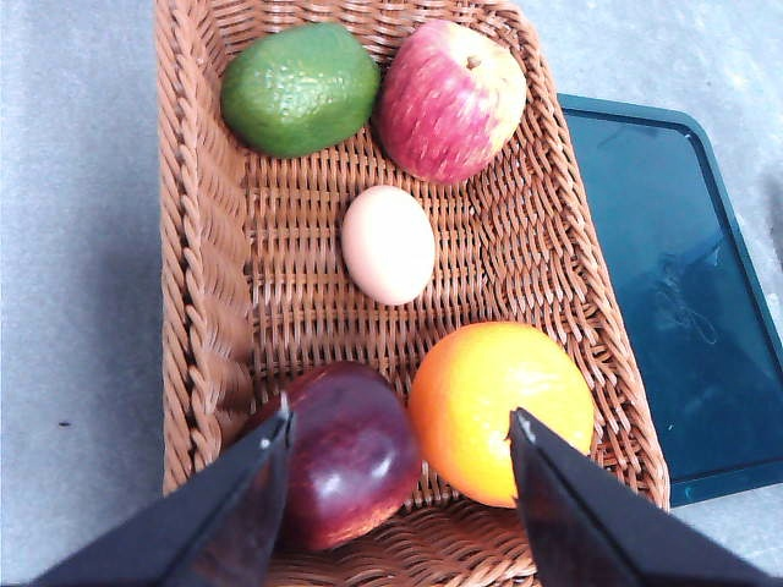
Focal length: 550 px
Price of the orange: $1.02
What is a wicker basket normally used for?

Holding or carrying things

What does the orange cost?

The orange costs $1.02.

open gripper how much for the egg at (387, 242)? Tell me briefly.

Best guess: 44 mm.

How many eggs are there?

Just one

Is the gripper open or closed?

Open

